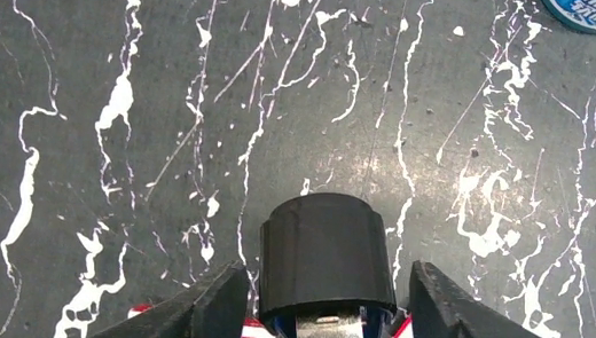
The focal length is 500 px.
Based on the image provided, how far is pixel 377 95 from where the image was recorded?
0.794 feet

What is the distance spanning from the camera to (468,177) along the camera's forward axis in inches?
9.22

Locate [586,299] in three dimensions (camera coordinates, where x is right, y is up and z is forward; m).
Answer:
(0.140, -0.063, 0.223)

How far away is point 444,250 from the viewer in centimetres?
23.3

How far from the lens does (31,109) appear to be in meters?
0.259

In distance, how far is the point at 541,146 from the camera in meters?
0.232

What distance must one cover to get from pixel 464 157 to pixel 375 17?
0.263 feet

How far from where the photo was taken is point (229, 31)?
25.2cm

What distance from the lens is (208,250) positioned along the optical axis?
24.5cm

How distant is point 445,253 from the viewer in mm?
232

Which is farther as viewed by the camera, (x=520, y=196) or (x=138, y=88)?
(x=138, y=88)

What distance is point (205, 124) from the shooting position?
9.82 inches

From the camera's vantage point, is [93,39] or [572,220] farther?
[93,39]

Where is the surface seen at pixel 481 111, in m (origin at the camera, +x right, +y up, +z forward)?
(0.089, 0.028, 0.236)

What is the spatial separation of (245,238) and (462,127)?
4.64 inches

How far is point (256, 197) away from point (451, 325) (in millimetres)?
164

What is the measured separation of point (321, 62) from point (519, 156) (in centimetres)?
10.6

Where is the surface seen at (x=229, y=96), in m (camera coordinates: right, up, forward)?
(-0.032, 0.034, 0.249)

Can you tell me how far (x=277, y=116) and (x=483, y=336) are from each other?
0.178 m

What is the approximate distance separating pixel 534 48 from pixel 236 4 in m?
0.146
